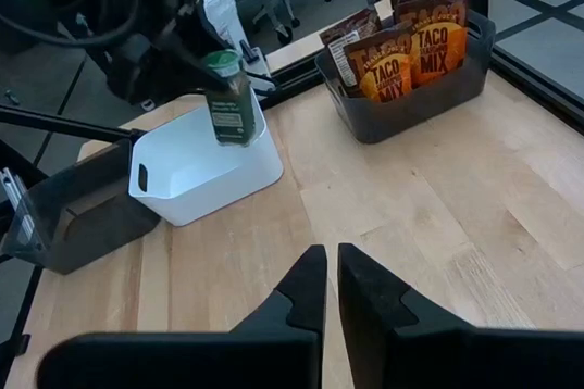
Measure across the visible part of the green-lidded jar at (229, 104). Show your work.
Actual span ≈ 10.6 cm
Opposite edges: (222, 50), (235, 144)
Span in pixels = √((235 − 222)² + (144 − 50)²) = 95 px
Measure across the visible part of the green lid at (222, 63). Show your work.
Actual span ≈ 3.9 cm
Opposite edges: (203, 63), (239, 63)
Span in pixels = 239 − 203 = 36 px
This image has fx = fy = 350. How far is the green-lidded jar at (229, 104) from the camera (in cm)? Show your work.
Distance from the camera = focal length × actual span ÷ span in pixels = 350 × 10.6 ÷ 95 = 39.1 cm
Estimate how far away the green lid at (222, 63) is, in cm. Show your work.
Distance from the camera = focal length × actual span ÷ span in pixels = 350 × 3.9 ÷ 36 = 37.9 cm
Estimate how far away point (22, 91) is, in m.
3.929
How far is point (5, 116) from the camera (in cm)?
50.4
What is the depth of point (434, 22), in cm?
40.5
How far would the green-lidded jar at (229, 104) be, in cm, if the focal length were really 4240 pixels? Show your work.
Distance from the camera = focal length × actual span ÷ span in pixels = 4240 × 10.6 ÷ 95 = 473.1 cm
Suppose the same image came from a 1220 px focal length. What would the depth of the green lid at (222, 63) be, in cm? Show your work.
Distance from the camera = focal length × actual span ÷ span in pixels = 1220 × 3.9 ÷ 36 = 132.2 cm
